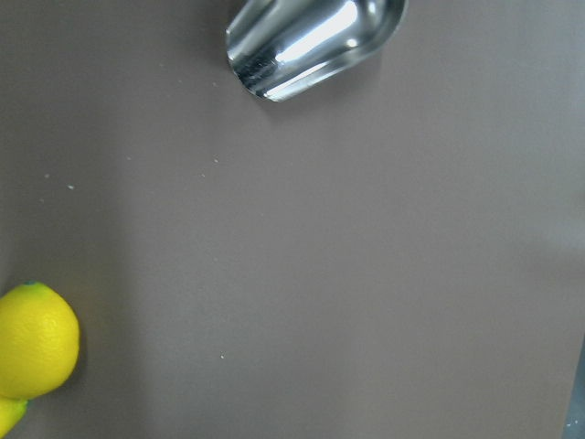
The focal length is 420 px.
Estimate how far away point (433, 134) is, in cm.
38.0
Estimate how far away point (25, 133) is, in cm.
32.3
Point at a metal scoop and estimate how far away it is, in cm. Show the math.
Pixel: (287, 45)
Endpoints: (227, 50), (375, 50)
Size in the image = 375 - 227 = 148 px
True size: about 11.8 cm
Distance from the camera = focal length * true size / size in the image = 420 * 11.8 / 148 = 33.5 cm
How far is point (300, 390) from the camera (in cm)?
40.4
